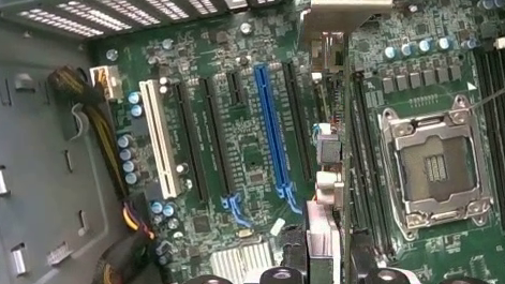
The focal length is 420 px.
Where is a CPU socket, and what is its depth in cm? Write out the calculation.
Location: (432, 152)
Endpoints: (425, 115), (445, 222)
Size in the image = sqrt((445 - 425)^2 + (222 - 115)^2) = 109 px
Physical size ≈ 8.2 cm
Distance from the camera = focal length * physical size / size in the image = 420 * 8.2 / 109 = 31.6 cm
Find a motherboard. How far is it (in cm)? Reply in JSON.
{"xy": [227, 120], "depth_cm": 31.2}
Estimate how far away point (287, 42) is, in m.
0.311
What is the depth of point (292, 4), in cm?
31.0
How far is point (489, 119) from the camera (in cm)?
31.5
